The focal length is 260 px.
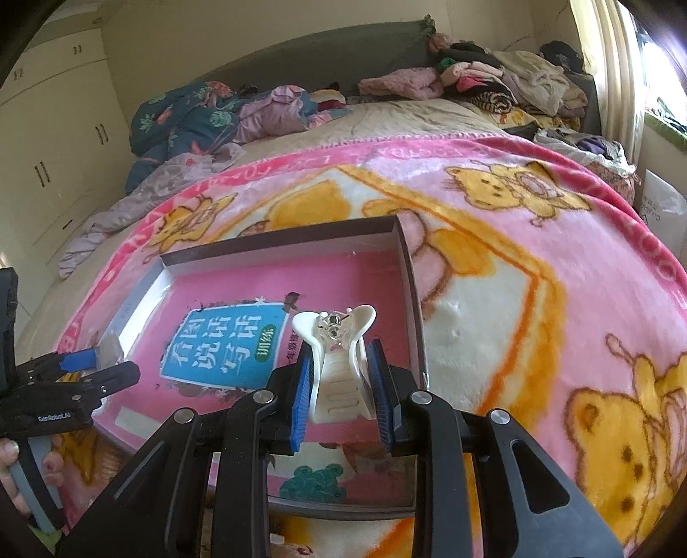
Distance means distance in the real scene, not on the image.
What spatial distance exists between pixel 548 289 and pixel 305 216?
0.294 m

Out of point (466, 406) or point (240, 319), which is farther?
point (240, 319)

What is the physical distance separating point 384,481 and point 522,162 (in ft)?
1.649

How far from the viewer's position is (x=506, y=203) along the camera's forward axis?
0.278 meters

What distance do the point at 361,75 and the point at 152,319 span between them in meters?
1.845

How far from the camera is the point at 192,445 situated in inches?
2.03

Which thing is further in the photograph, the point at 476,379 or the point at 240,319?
the point at 240,319

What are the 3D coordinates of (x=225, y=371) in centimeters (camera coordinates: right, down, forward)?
(-9.1, 7.0, 18.6)

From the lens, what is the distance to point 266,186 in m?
0.465

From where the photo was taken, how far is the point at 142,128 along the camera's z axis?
0.876 meters

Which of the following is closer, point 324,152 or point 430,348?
point 430,348

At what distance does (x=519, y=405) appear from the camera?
0.120m

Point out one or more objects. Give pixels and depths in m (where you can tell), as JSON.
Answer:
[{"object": "crumpled dark floral quilt", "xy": [185, 120], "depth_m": 0.917}, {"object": "wardrobe", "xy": [56, 142]}, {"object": "curtained window", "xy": [618, 65]}]

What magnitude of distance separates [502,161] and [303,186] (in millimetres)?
362

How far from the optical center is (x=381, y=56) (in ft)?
4.146

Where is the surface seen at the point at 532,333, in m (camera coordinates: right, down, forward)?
(0.139, 0.037, 0.151)

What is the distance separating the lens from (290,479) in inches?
4.71

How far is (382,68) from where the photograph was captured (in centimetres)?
130.6
